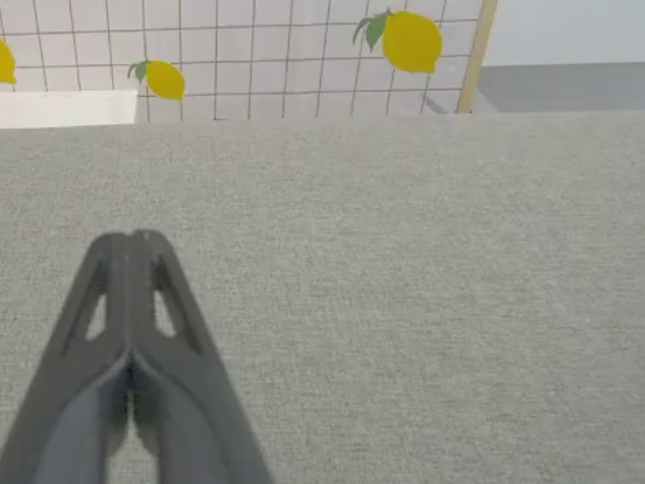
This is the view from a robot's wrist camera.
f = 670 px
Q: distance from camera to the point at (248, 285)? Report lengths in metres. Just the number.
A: 0.313
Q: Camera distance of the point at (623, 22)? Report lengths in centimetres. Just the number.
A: 122.6
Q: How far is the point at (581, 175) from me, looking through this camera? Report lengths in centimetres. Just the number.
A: 42.2
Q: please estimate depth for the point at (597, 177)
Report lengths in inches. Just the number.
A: 16.7
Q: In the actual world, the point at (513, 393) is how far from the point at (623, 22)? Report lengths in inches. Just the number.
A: 43.1
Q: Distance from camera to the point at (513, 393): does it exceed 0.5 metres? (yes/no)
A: no
